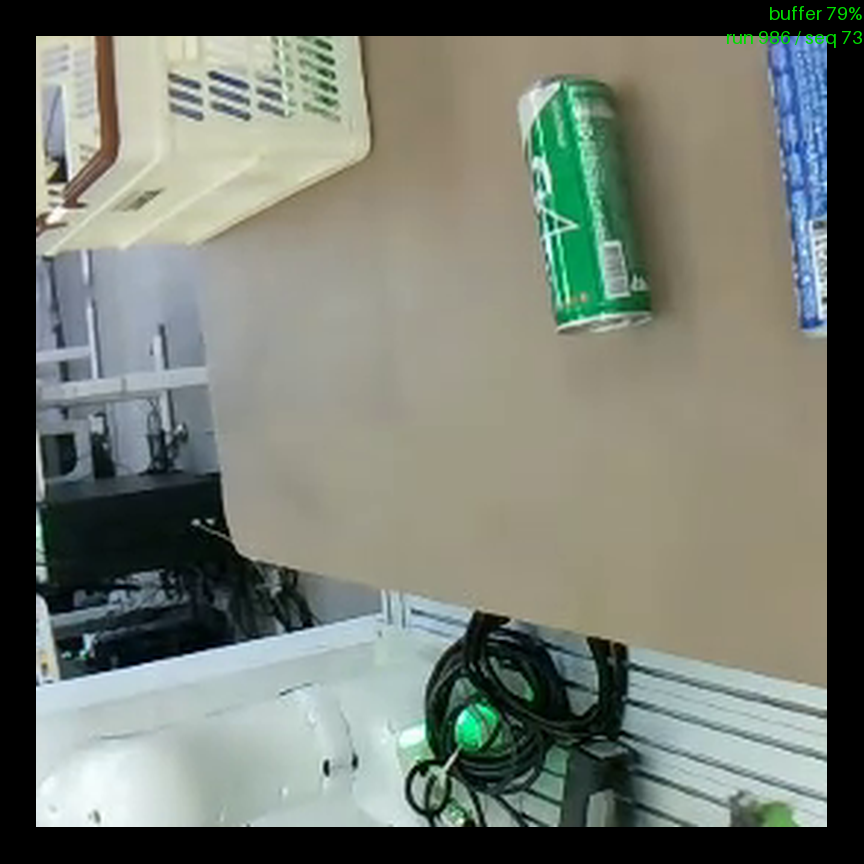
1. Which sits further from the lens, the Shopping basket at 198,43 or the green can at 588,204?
Shopping basket
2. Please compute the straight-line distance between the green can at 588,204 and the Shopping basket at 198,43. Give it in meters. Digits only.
0.342
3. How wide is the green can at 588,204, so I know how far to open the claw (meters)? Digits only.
0.051
